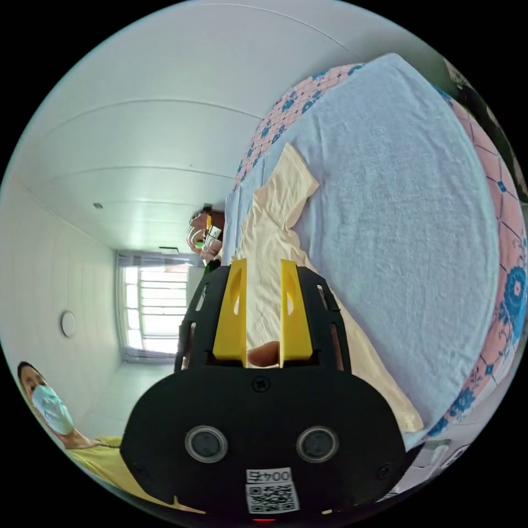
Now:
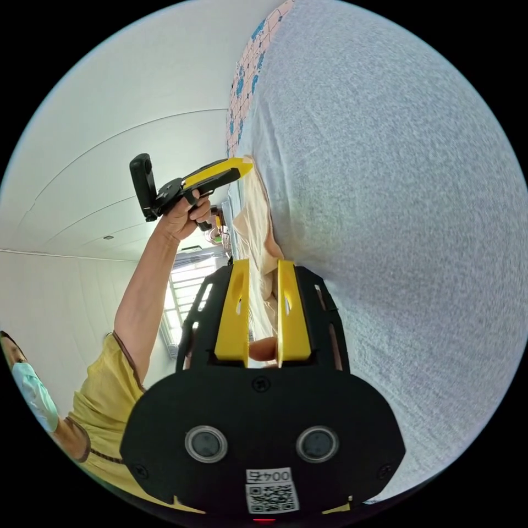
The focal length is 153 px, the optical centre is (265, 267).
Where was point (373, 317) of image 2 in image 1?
[372, 169]
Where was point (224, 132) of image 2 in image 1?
[250, 136]
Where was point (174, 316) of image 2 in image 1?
[134, 316]
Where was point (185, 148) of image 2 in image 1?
[214, 138]
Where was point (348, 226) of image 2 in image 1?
[356, 150]
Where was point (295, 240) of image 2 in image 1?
[328, 168]
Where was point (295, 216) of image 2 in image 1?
[329, 158]
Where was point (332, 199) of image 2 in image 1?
[350, 145]
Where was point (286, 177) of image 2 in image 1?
[325, 145]
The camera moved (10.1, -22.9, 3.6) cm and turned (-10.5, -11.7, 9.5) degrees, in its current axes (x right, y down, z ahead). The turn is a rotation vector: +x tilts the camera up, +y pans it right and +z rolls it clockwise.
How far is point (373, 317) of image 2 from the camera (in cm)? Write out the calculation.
In image 1: (372, 169)
Lens distortion: too large to triangulate
Depth ≈ 7.1 cm
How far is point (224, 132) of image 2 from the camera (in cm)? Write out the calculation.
In image 1: (250, 136)
Lens distortion: too large to triangulate
Depth ≈ 54.6 cm
